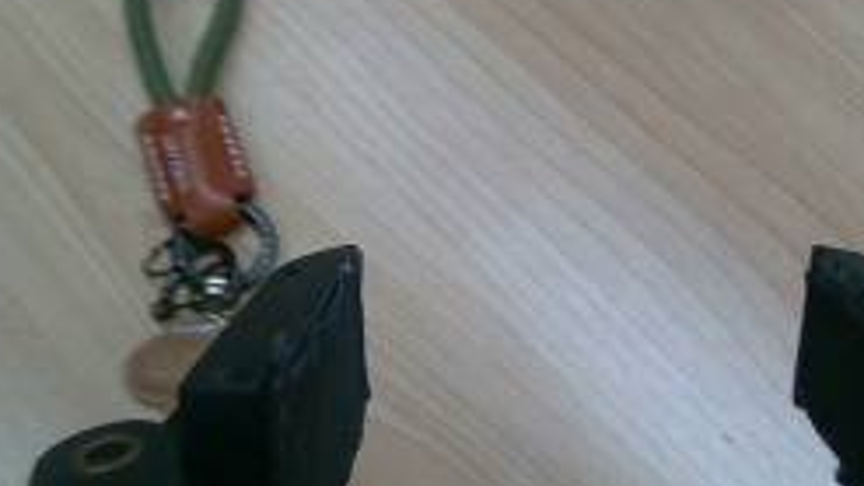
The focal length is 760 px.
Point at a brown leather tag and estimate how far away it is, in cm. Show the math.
Position in the image: (187, 131)
Endpoints: (152, 184), (241, 154)
Size in pixels = sqrt((241 - 152)^2 + (184 - 154)^2) = 94 px
Physical size: about 2.5 cm
Distance = focal length * physical size / size in pixels = 760 * 2.5 / 94 = 20.2 cm
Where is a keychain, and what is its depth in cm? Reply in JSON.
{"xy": [201, 176], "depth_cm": 20.7}
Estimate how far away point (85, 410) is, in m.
0.198
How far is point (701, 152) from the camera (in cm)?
22.3
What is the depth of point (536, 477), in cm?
19.3
